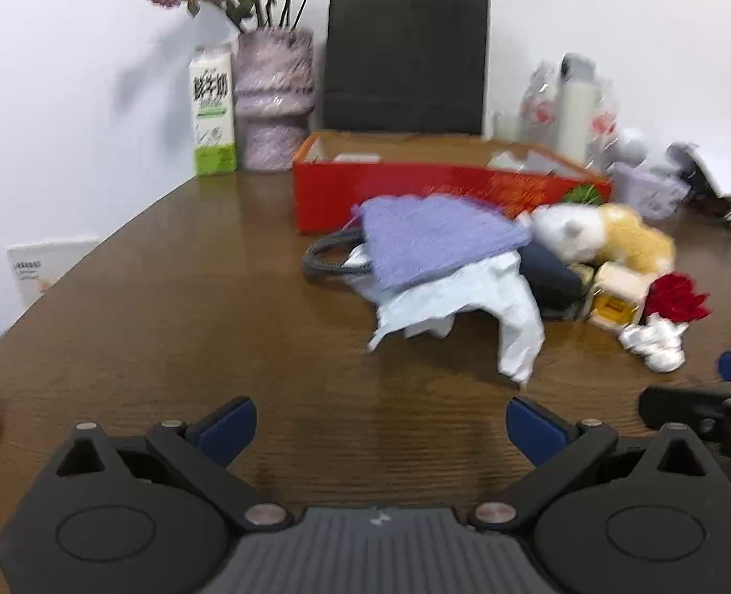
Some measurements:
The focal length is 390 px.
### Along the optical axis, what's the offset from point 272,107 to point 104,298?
-27.1 centimeters.

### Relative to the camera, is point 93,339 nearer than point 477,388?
No.

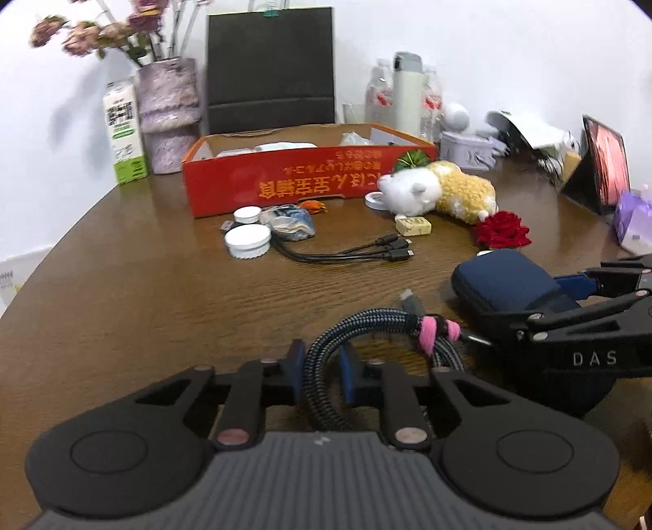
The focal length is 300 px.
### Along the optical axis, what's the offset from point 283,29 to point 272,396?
-35.4 centimeters.

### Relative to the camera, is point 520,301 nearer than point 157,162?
Yes.

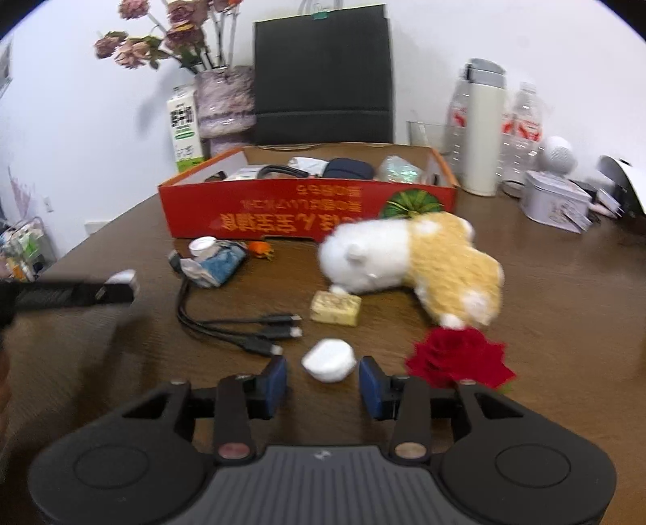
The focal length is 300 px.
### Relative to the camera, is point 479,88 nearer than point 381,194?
No.

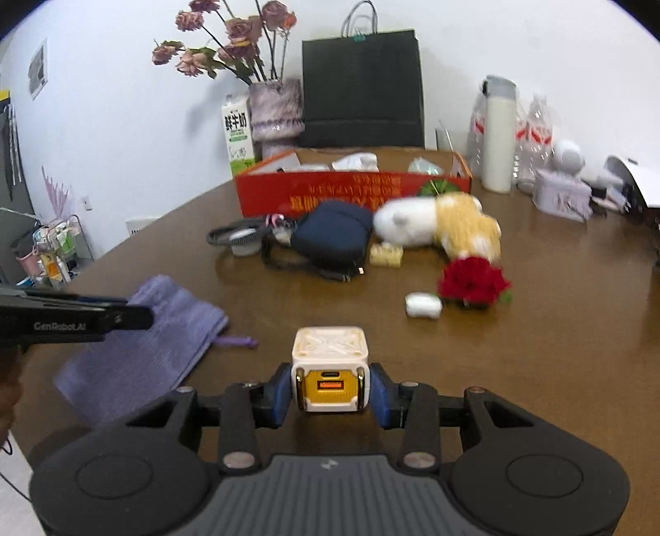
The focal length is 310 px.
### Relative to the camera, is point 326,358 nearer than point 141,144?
Yes.

